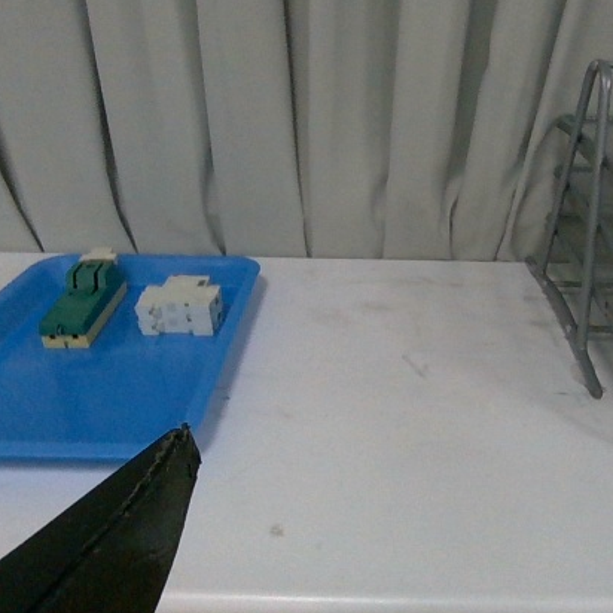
Q1. Pretend the robot grabs the white component and brings it to the green-and-cream block at pixel (x=85, y=302). Does the gripper carry it left or right in the frame?
A1. left

Q2. Is a gripper opening of 69 millimetres too small to fit around the green-and-cream block at pixel (x=85, y=302)? Yes or no?
A2. no

Q3. Is the width of the white component shorter than 40 millimetres? Yes or no?
A3. no

